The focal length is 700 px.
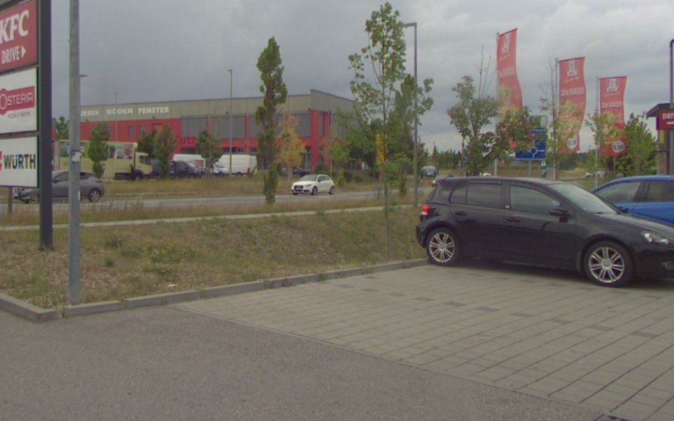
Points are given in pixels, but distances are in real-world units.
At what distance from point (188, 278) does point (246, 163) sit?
2520 inches

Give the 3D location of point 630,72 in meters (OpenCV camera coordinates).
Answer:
(14.57, -6.75, 37.33)

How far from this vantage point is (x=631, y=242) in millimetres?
10198

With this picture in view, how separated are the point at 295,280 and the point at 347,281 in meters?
0.73

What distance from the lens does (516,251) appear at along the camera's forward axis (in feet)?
36.5

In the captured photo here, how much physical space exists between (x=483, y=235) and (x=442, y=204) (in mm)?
926

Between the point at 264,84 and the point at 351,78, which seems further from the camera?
the point at 264,84

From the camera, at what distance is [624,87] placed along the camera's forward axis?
123ft

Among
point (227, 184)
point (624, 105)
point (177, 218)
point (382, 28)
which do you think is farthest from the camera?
point (227, 184)

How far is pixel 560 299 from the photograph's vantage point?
351 inches

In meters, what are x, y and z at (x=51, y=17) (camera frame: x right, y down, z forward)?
(-4.86, -3.15, 11.22)

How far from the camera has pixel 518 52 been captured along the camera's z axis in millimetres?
24251

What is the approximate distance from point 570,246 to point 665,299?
1.69 meters

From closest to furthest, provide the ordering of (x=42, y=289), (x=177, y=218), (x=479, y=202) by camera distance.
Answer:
(x=42, y=289), (x=479, y=202), (x=177, y=218)

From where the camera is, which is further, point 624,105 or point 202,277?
point 624,105

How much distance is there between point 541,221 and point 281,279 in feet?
13.7

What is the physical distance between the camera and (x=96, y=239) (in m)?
12.8

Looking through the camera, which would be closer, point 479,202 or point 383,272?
point 383,272

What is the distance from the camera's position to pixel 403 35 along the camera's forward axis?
17605mm

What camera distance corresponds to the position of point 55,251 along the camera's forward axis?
11057mm

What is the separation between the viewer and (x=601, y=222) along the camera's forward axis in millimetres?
10459

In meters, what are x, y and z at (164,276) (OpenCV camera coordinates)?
(-2.32, 0.86, 9.21)

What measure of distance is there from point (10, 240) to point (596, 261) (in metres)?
9.66
